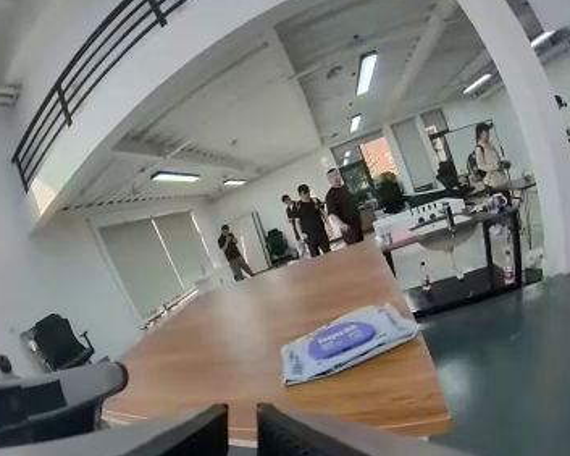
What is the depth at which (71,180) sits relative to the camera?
2.184 meters

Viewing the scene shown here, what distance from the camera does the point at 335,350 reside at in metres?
0.358

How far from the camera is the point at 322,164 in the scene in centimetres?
586.0

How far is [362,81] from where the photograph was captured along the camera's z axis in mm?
3123

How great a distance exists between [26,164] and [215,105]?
2.994 m

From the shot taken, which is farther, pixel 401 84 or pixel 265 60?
pixel 401 84

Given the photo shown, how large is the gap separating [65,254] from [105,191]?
1291 mm

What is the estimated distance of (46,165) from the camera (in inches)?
85.77

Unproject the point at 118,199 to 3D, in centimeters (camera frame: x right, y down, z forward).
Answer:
(-325.1, -70.2, 425.8)

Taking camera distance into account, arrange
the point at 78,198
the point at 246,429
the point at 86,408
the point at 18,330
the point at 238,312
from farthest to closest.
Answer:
1. the point at 78,198
2. the point at 18,330
3. the point at 238,312
4. the point at 246,429
5. the point at 86,408

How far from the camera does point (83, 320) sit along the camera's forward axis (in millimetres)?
2809

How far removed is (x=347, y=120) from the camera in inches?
213.92

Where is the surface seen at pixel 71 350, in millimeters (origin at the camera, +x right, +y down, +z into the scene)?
(-2749, 1476, 2155)

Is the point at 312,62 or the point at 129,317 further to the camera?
the point at 129,317

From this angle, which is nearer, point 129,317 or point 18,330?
point 18,330

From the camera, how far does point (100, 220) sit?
3910 mm

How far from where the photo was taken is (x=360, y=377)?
312 millimetres

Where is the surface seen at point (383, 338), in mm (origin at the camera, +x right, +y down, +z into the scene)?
(161, 166, 355)

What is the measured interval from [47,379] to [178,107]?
10.175ft

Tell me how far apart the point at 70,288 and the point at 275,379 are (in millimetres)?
4159

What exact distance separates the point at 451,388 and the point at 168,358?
1331mm

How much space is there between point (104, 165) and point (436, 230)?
3.790m

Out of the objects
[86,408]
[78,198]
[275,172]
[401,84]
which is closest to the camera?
[86,408]
